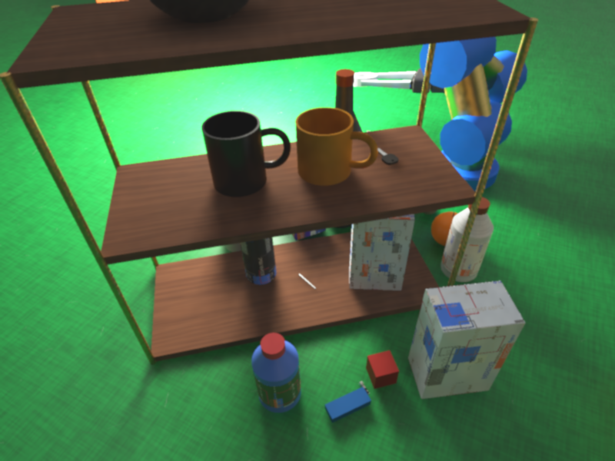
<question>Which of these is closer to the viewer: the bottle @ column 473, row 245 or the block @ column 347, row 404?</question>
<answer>The block is the nearer one.</answer>
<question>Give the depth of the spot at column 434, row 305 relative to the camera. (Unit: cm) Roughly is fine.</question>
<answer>That's 52 cm.</answer>
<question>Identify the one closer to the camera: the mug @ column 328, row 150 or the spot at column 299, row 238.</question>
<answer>The mug @ column 328, row 150 is the nearer one.</answer>
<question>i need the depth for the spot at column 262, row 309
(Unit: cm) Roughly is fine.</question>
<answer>The depth is 70 cm.</answer>
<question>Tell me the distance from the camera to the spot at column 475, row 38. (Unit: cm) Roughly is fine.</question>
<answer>41 cm.</answer>
